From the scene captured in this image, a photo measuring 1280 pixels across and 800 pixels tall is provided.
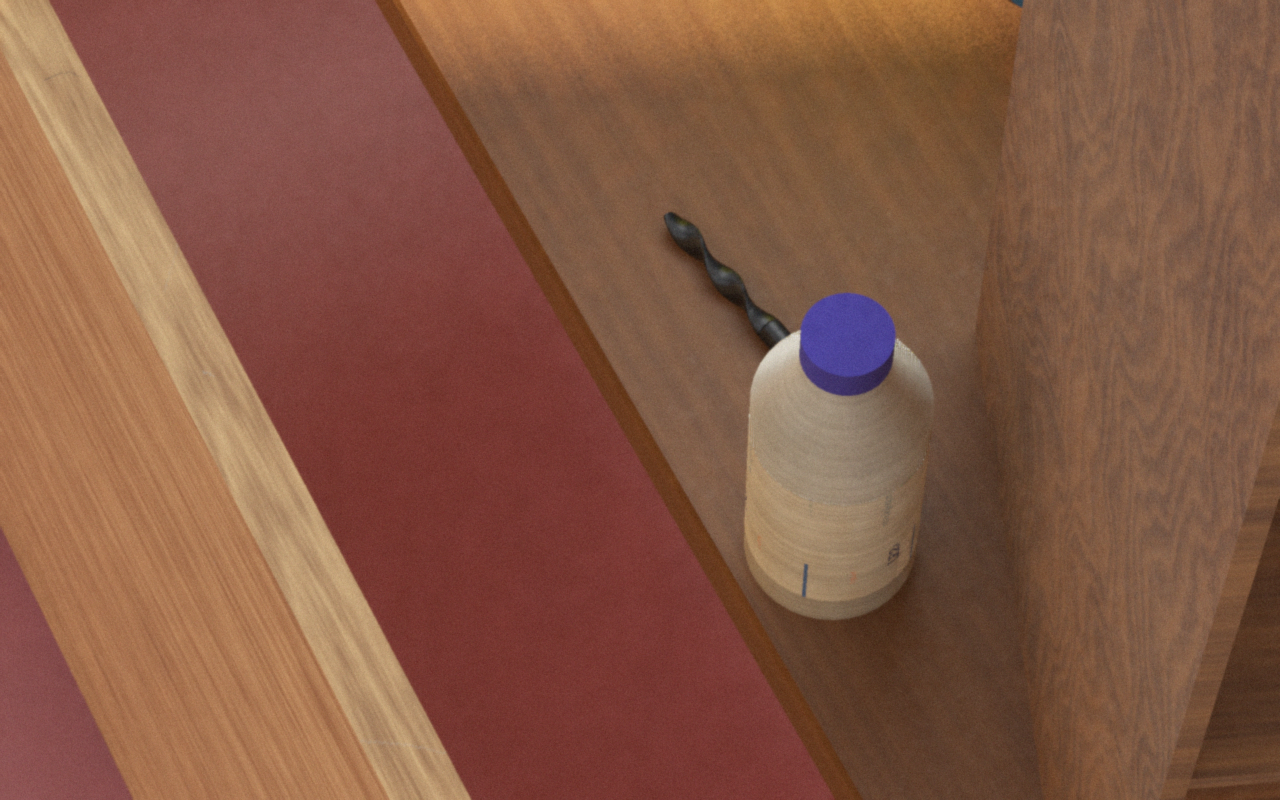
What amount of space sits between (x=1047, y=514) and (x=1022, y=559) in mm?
72

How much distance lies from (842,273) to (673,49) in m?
0.11

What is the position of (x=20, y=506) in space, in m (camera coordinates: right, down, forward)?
(-0.334, 0.057, 2.096)

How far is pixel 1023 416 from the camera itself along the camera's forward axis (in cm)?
128.0

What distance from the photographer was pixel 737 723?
230.6cm

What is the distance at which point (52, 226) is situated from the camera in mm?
1278

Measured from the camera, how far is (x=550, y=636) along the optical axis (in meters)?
2.33

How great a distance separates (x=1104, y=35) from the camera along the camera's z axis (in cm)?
105.6

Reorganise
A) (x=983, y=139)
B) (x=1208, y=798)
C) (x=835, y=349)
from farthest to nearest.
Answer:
(x=983, y=139) > (x=1208, y=798) > (x=835, y=349)

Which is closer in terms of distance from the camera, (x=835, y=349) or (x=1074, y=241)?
(x=1074, y=241)

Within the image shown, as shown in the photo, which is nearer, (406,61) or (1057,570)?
(1057,570)

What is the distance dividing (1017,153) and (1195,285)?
30.1 centimetres

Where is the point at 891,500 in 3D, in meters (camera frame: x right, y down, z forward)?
(0.082, 0.033, 1.266)

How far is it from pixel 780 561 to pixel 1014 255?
13.2 cm

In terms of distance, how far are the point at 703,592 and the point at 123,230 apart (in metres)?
1.21

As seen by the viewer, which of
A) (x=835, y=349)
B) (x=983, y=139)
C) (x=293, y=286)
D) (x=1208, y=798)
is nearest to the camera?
(x=835, y=349)

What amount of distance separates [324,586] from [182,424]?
0.287ft

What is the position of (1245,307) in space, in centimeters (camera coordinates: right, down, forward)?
(13.8, -2.1, 88.8)

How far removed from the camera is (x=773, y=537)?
130.0cm

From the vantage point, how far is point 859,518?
1268mm

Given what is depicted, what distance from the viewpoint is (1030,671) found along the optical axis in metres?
1.31

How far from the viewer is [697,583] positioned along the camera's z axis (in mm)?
2349

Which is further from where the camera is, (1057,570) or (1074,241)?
(1057,570)
